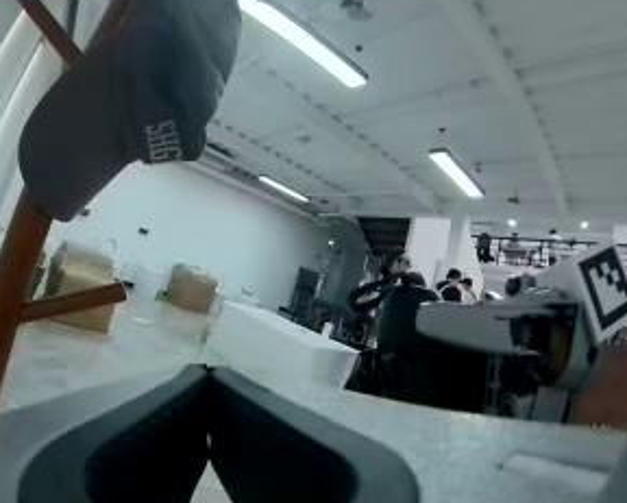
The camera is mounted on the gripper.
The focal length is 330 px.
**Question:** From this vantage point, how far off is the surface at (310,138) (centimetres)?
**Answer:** About 421.3 cm

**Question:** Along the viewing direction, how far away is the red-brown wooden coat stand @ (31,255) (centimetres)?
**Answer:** About 19.0 cm

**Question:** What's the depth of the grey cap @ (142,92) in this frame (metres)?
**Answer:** About 0.190 m

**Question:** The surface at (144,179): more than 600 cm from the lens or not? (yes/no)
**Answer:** No

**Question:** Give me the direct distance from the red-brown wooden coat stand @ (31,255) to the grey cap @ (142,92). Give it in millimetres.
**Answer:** About 155 mm

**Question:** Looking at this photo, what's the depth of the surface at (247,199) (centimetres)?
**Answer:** About 501.2 cm

